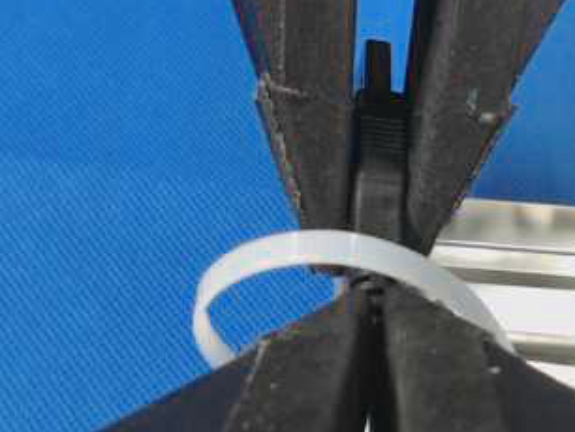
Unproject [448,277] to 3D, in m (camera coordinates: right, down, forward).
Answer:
(0.019, 0.007, 0.147)

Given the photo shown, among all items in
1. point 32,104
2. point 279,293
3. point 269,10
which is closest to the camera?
point 269,10

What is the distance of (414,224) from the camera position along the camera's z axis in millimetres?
154

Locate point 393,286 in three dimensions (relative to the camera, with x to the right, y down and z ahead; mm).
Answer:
(13, 9, 147)

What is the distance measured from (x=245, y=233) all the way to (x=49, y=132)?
48mm

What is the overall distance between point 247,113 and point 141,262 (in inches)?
1.68

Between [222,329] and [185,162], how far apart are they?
1.58 inches

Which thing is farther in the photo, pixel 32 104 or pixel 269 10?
pixel 32 104

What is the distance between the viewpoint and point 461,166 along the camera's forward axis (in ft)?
0.492

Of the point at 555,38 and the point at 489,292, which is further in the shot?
the point at 555,38

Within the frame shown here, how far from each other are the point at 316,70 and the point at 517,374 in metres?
0.045

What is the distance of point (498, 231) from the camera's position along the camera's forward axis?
0.687 feet

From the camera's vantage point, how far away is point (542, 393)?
0.111m

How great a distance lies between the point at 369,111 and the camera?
0.516 feet

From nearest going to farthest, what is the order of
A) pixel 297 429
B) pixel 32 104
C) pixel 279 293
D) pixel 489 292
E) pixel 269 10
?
pixel 297 429
pixel 269 10
pixel 489 292
pixel 279 293
pixel 32 104

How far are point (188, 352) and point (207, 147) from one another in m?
0.048

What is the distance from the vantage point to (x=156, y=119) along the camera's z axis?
259 mm

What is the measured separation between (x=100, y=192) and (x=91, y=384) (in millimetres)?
43

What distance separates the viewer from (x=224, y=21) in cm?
27.6

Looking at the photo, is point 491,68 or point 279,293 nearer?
point 491,68

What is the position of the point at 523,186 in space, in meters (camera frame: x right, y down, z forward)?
(0.049, -0.006, 0.252)

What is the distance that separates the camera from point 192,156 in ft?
0.833

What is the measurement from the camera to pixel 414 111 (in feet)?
0.502
